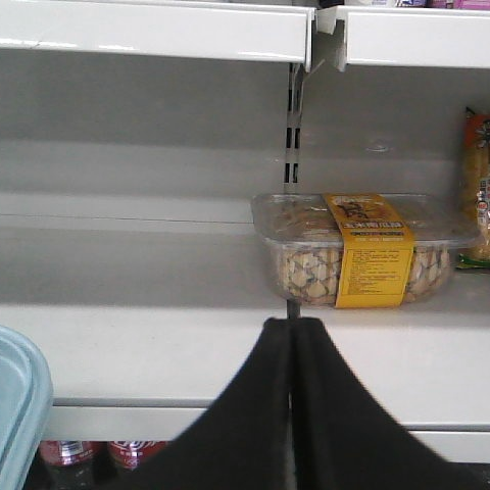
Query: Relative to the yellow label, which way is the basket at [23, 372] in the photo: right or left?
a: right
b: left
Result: b
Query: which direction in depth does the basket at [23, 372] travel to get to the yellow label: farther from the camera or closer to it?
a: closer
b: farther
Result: b
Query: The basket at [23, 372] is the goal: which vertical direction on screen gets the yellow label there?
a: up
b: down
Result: b
